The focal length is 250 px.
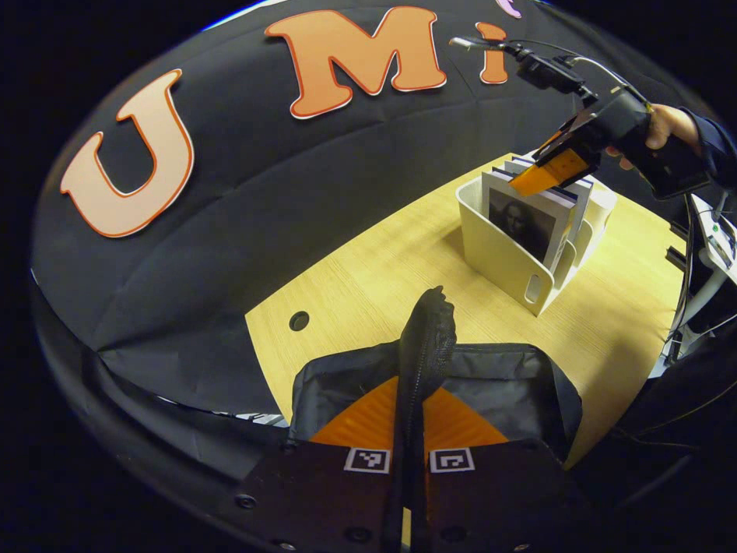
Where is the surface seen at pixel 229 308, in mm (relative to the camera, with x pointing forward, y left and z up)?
(607, 385, -97)

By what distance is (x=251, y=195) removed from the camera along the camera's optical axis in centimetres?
43.4

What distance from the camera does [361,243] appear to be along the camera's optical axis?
68.6 cm

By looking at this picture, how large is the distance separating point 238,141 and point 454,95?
53.0 cm

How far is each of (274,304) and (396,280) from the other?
0.342 metres

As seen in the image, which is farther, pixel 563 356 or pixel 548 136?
pixel 548 136

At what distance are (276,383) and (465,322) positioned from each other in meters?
0.438

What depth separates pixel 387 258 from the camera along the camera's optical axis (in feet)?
2.027

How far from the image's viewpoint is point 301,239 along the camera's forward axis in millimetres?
594

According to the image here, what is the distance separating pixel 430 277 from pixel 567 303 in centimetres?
31.2

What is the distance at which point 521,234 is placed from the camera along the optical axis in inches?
13.88

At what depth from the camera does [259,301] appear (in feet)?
2.158

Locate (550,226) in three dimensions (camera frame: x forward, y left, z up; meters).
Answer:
(0.282, -0.259, 0.086)

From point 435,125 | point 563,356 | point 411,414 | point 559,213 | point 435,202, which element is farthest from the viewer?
point 435,202

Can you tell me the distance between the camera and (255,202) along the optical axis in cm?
45.3

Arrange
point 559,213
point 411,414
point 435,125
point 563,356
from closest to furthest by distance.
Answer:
point 411,414 → point 559,213 → point 563,356 → point 435,125

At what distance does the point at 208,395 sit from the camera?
0.647 m

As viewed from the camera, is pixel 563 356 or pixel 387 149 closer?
pixel 563 356

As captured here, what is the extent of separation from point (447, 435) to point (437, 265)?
50.6 centimetres

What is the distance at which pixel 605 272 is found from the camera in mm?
385

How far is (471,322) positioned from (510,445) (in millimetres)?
410

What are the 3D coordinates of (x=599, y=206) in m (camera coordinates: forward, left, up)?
(0.340, -0.487, 0.181)

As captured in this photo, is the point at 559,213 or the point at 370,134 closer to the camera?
the point at 559,213
